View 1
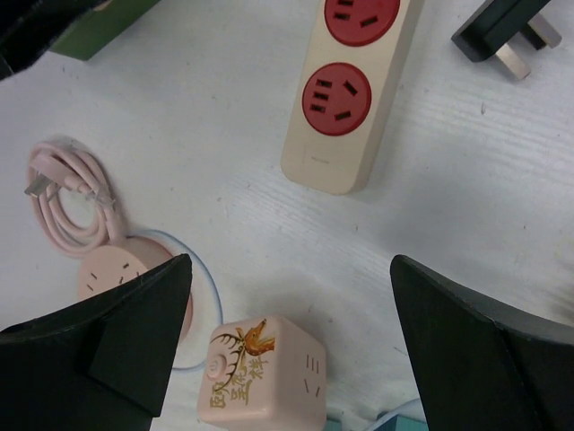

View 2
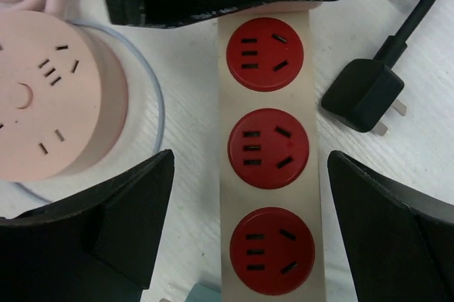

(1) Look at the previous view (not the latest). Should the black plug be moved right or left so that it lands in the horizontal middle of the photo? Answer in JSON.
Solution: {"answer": "left"}
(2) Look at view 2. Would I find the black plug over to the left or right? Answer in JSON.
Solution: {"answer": "right"}
